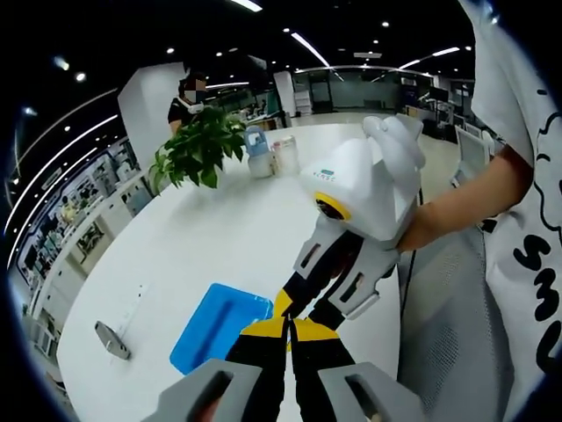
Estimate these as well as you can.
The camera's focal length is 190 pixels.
- Say the depth of pixel (317, 248). A rough figure will do.
- Approximately 0.16 m
- How far apart are the blue container at (218, 327) and the white table at (219, 229) in real space, point to point? A rough figure will do.
- Approximately 0.29 m
- Estimate the real-world distance between pixel (374, 229) and the potted plant at (198, 149). A rough figure will do.
- Approximately 0.53 m
- Which is the far one, the blue container at (218, 327) or the white table at (219, 229)?
- The white table
- please estimate depth for the potted plant at (198, 149)
A rough figure will do.
- Approximately 0.46 m
- Guess how far pixel (433, 127) is from the lens. A rough figure will do.
- Approximately 2.51 m
